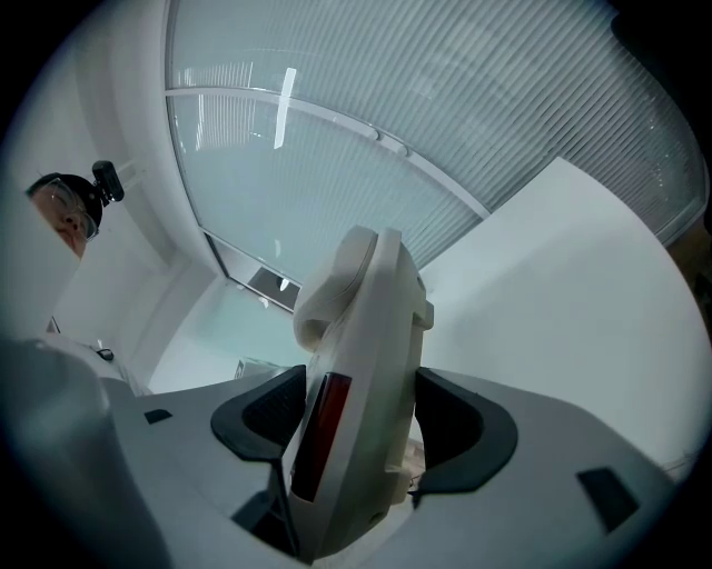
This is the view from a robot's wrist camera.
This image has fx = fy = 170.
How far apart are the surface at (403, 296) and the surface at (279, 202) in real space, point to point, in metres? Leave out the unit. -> 0.822
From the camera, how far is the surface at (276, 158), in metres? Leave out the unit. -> 0.539
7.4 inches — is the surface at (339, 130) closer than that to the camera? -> Nope
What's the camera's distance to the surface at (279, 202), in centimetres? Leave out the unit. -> 70.9
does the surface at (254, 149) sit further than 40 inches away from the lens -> Nope
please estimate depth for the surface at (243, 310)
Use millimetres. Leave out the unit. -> 1799
